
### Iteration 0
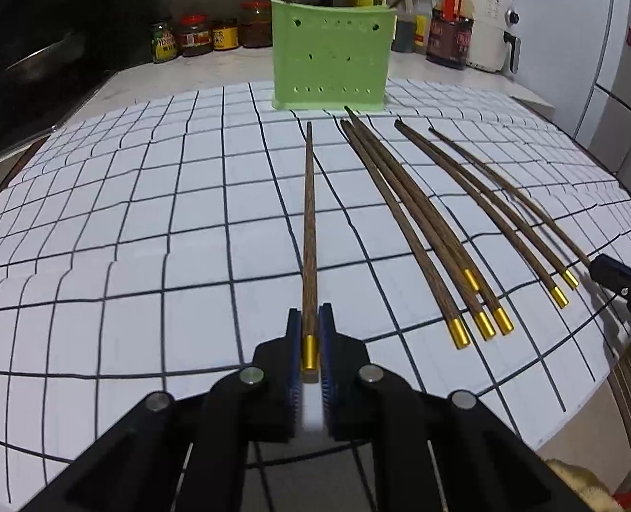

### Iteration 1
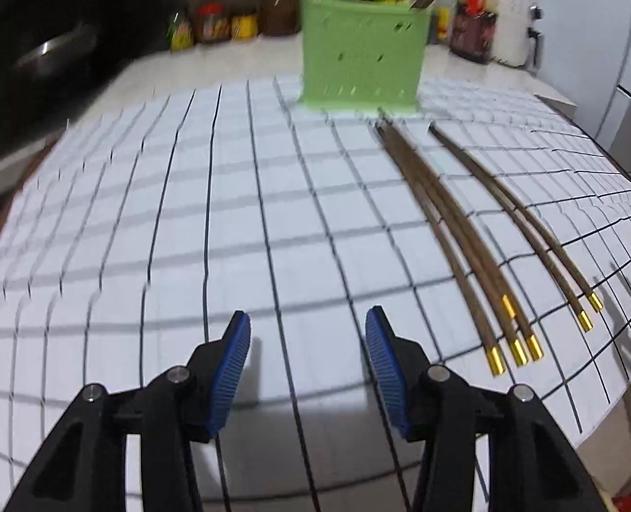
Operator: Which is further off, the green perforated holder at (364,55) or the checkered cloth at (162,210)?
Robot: green perforated holder
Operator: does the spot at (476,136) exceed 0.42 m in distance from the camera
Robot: no
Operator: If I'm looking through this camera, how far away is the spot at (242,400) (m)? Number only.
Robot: 0.130
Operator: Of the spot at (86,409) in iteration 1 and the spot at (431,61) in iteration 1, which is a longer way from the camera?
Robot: spot at (431,61) in iteration 1
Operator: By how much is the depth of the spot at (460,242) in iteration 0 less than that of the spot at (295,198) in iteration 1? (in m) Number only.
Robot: 0.032
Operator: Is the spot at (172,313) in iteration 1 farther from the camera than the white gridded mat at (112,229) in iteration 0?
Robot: no
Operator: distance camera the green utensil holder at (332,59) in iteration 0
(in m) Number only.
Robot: 0.280
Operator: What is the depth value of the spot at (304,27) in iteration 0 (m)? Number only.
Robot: 0.248
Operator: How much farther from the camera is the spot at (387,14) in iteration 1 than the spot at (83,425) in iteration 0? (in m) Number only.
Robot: 0.125
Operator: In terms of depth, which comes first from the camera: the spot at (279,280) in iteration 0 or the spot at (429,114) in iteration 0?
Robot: spot at (279,280) in iteration 0
